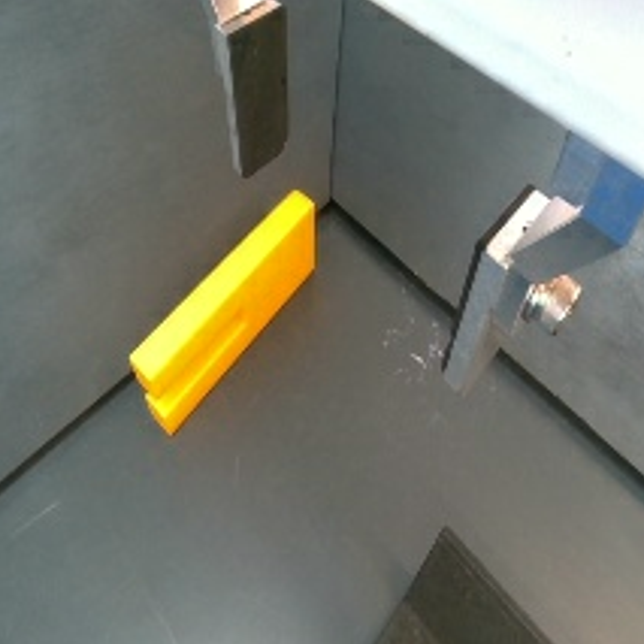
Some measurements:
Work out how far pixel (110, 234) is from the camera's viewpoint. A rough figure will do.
It's 32 cm away.
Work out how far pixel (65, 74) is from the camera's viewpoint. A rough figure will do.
It's 30 cm away.
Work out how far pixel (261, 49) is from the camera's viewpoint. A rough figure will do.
It's 15 cm away.
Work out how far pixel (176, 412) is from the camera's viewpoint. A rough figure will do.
It's 31 cm away.
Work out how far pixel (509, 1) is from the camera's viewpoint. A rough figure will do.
It's 7 cm away.
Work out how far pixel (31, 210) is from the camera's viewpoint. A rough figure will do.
It's 29 cm away.
